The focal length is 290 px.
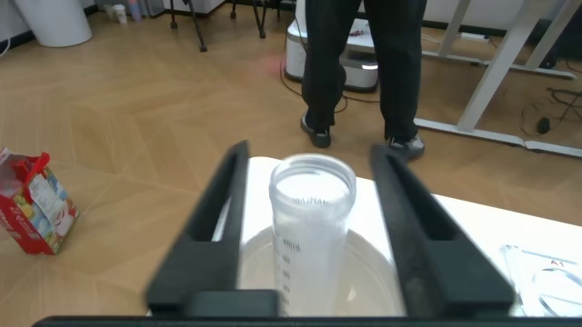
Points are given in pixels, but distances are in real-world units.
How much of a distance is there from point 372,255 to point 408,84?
104.4 cm

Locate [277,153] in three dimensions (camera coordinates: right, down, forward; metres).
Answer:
(-0.038, -0.044, 1.350)

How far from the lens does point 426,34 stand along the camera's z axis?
2.55 m

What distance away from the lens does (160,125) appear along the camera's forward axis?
1.47 meters

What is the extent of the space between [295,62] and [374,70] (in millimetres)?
463

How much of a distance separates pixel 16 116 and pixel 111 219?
95.0 cm

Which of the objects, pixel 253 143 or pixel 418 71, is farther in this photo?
pixel 253 143

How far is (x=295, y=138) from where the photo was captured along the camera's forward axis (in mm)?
1432

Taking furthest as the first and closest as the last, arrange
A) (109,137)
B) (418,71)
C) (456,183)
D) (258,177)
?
1. (109,137)
2. (456,183)
3. (418,71)
4. (258,177)

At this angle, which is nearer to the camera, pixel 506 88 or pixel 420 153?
pixel 420 153

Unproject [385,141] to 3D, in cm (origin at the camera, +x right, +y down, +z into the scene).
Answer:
(48.7, -10.5, 144.3)

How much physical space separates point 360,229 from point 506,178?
4.536 ft

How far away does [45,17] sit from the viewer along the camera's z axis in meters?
1.92

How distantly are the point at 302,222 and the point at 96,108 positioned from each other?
1778 mm

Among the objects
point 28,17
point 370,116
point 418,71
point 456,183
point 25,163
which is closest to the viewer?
point 25,163

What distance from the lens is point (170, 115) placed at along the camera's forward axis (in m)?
1.53

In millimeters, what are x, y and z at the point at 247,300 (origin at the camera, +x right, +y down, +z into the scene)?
(-9, 34, 71)

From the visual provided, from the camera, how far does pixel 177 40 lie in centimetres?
221.4

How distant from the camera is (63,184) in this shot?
116.2 cm

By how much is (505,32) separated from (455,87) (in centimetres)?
129.9

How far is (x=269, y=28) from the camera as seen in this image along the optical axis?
2.45 meters

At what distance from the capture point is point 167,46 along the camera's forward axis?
2129mm

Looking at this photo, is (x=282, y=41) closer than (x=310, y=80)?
No
